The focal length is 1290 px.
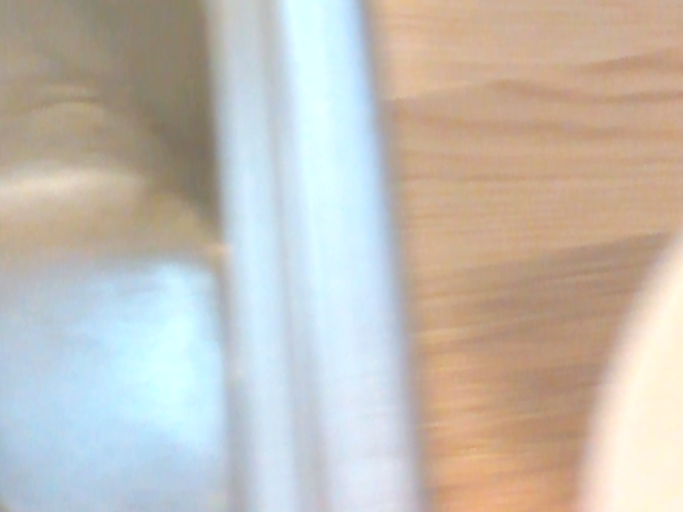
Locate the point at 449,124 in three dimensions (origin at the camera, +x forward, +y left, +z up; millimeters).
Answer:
(334, -28, 34)

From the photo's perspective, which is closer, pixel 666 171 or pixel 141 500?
pixel 666 171

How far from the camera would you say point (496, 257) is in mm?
321

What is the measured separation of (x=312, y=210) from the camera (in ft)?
1.060

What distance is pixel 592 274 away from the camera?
31.7cm

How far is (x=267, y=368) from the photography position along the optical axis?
1.034 feet

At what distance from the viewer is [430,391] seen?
31.3 centimetres

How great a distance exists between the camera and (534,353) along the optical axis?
31.3cm

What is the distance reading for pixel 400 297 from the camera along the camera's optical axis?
0.319 meters

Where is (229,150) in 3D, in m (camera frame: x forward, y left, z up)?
(0.332, 0.029, 0.027)

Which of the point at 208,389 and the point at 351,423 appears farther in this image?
the point at 208,389

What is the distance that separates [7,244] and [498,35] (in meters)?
0.282

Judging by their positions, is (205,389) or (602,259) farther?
(205,389)

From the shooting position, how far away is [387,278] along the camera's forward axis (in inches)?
12.53

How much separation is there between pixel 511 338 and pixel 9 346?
28.5 cm

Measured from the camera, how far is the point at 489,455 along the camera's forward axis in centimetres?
30.7

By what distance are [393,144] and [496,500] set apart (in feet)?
0.309

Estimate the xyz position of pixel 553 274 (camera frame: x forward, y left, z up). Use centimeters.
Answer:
(31.8, -5.3, -0.5)

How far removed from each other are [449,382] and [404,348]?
14mm

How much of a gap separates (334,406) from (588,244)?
75 millimetres

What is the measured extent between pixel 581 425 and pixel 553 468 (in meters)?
0.012
